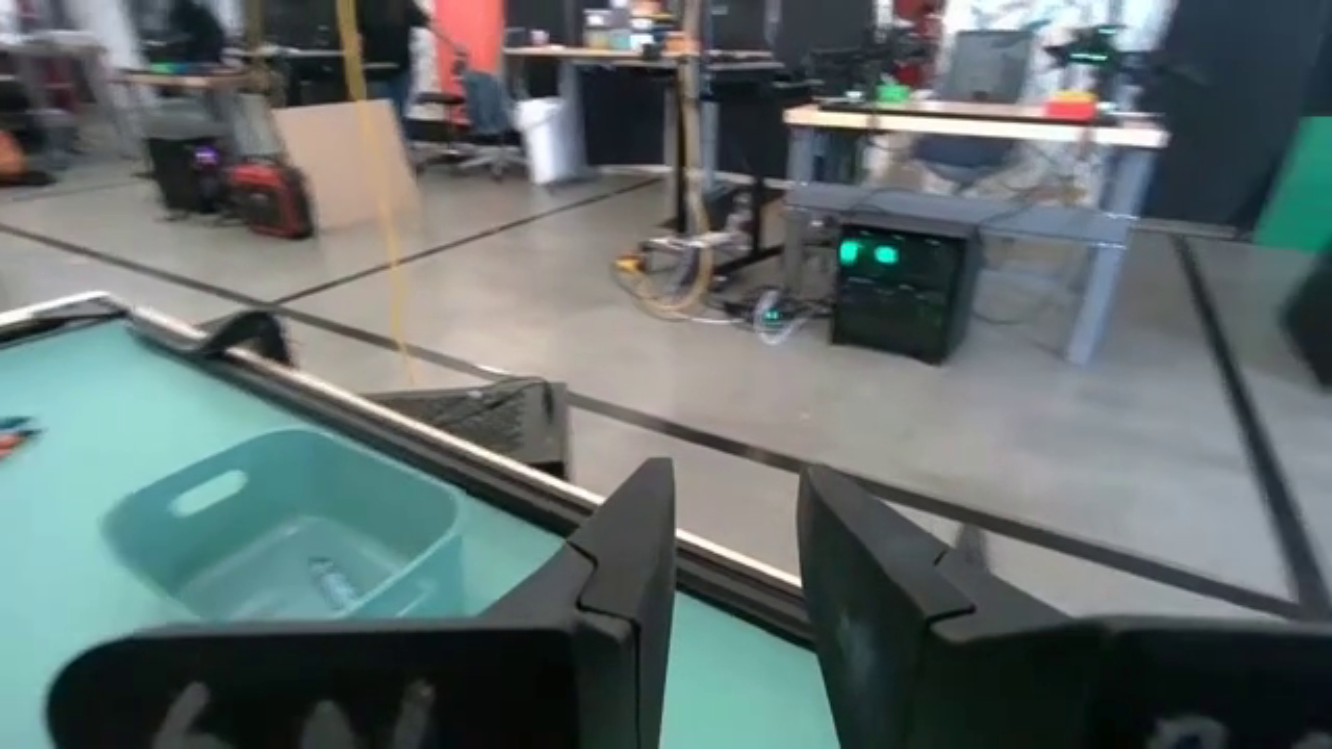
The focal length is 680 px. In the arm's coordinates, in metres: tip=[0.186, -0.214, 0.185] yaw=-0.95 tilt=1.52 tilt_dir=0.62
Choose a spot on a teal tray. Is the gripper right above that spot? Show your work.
Teal tray: at (282, 529)
Going straight down, the gripper lands: below the image
Gap right in the image ≈ -0.231 m
Gap up in the image ≈ 0.214 m
Image right, in the arm's axes = (cos(yaw), sin(yaw)) = (cos(-0.95), sin(-0.95)) = (0.582, -0.813)
Image up, in the arm's axes = (-sin(yaw), cos(yaw)) = (0.813, 0.582)
Move = gap right · image right + gap up · image up = -0.231 · (0.582, -0.813) + 0.214 · (0.813, 0.582) = (0.040, 0.312) m
Goal = tip + move = (0.186, -0.214) + (0.040, 0.312) = (0.226, 0.098) m
Length of the move = √(0.040² + 0.312²) = 0.315 m
Lined up (within 0.02 m)? 0.315 ≥ 0.02, so no
